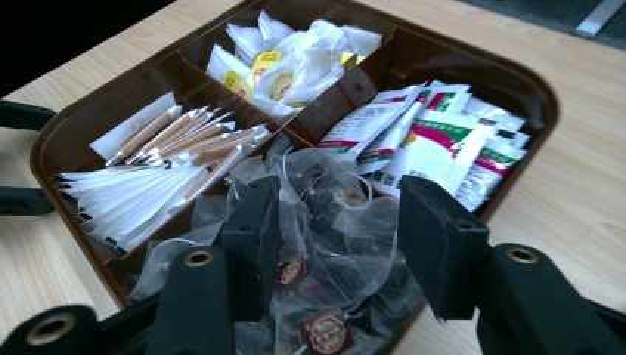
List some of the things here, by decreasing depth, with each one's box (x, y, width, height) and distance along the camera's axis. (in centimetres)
white tea bag: [258, 10, 37, 37], 28.1 cm
white tea bag: [226, 24, 49, 43], 27.1 cm
white tea bag: [340, 25, 42, 31], 26.4 cm
white tea bag: [207, 44, 44, 39], 26.0 cm
brown divided tray: [31, 0, 527, 308], 25.0 cm
white tea bag: [279, 50, 65, 56], 23.9 cm
white paper stick packet: [317, 86, 104, 75], 21.6 cm

